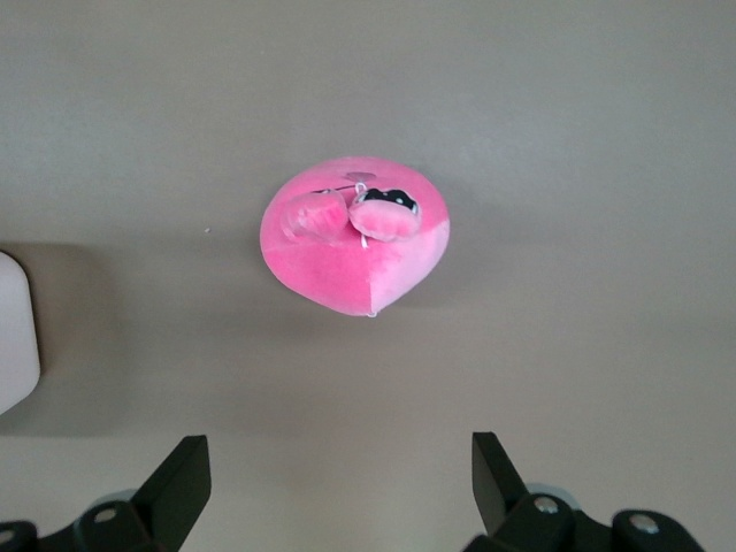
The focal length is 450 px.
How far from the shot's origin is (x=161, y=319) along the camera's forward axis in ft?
1.798

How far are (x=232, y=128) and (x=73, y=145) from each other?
19.0 cm

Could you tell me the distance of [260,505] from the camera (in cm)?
59.6

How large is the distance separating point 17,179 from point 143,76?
0.198 m

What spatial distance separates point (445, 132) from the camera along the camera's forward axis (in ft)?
1.608

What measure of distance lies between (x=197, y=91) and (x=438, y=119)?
0.885 ft

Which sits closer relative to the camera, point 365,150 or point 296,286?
point 296,286

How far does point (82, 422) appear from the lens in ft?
1.907

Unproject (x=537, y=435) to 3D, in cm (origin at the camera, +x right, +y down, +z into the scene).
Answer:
(21.1, 19.9, 55.9)

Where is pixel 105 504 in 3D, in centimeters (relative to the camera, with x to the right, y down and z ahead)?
(-6.4, 5.5, 10.6)

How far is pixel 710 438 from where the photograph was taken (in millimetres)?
550

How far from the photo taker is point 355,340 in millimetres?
544

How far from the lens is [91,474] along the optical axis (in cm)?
59.6

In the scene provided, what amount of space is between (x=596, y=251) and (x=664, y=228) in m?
0.079

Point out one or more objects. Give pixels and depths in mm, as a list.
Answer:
- toy (358,247): 367 mm

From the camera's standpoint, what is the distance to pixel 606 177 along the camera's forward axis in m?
0.493

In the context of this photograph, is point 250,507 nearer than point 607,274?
No

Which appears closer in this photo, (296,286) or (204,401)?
(296,286)
